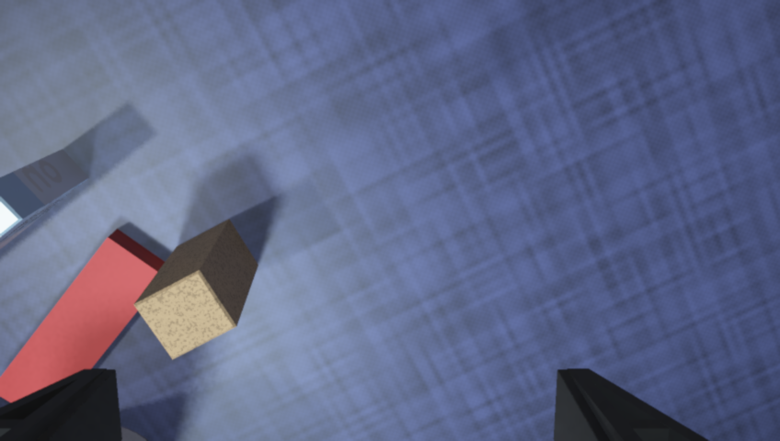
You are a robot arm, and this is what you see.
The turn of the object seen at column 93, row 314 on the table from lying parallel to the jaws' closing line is 50 deg.
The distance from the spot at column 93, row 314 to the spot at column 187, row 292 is 2.9 inches.
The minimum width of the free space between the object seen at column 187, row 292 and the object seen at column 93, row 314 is 0.3 inches.
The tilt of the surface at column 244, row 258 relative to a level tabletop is 90 deg.
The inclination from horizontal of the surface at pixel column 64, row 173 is 90 deg.
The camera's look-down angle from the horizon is 73 deg.
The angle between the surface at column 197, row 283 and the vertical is 89 deg.
